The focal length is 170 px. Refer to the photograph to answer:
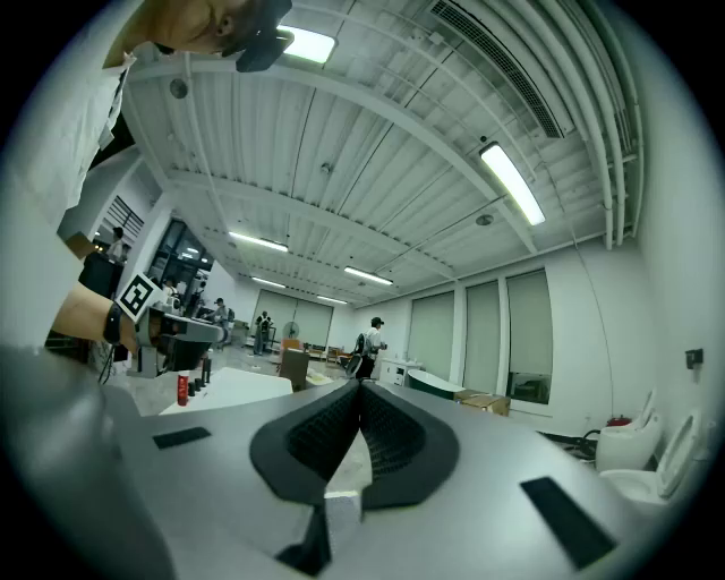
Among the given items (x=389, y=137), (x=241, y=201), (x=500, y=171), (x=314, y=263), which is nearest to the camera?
(x=500, y=171)

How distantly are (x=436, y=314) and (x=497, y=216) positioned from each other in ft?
8.821

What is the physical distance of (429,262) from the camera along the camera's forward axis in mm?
3172

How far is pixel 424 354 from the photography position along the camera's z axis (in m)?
4.045

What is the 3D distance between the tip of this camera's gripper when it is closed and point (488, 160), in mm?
1726

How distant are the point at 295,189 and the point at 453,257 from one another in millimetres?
2939

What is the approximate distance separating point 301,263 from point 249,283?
9.219 feet

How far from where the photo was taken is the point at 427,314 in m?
4.317

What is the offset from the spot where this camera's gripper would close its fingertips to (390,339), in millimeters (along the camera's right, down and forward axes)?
(848, 1375, 5124)

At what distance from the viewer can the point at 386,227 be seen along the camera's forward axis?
2.578 meters

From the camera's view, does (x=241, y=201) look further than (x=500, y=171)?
Yes

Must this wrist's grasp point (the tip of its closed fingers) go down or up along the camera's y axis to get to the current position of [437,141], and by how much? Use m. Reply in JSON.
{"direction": "up", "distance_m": 1.299}

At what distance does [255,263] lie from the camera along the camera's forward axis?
4691 mm

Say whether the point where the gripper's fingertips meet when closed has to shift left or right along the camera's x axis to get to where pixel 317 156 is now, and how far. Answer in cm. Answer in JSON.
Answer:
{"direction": "left", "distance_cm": 49.1}

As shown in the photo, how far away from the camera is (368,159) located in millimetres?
1505

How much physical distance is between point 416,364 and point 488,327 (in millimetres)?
1795

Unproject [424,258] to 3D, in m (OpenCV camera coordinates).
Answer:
(1.154, -0.661, 3.115)

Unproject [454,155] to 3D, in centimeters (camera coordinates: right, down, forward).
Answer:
(78.6, -118.8, 113.5)

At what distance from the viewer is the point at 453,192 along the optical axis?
169.7 cm

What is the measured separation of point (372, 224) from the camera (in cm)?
258.5

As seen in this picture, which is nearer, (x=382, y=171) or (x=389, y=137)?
(x=389, y=137)

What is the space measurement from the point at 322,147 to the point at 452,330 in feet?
12.849

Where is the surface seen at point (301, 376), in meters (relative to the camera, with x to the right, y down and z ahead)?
(-1.071, 1.449, 2.733)

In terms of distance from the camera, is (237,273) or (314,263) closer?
(314,263)

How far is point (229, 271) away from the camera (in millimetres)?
5017

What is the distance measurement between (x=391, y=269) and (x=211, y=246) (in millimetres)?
4936

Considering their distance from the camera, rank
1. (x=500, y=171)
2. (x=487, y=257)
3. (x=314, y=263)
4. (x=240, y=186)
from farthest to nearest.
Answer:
(x=314, y=263) → (x=487, y=257) → (x=240, y=186) → (x=500, y=171)
